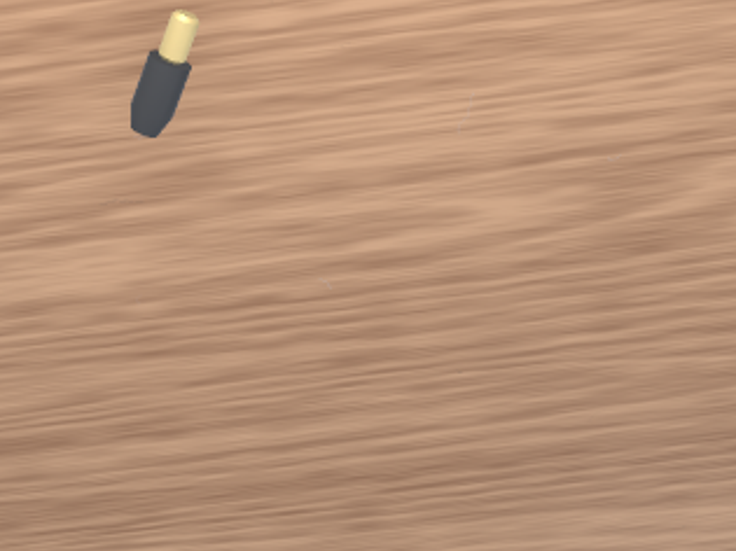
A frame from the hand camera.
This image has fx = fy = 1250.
I'd like the distance from the camera to the plug at 164,75. Report lengths in meters. Answer: Approx. 0.343 meters
How far is point 241,253 located from the plug at 164,75? Report lengths in meters. Answer: Approx. 0.067 meters
does the camera sit more than 0.7 meters from point 246,318 Answer: No
How far apart, point to point, are point 363,71 and point 636,99? Report lengths in meters. Answer: Approx. 0.083 meters
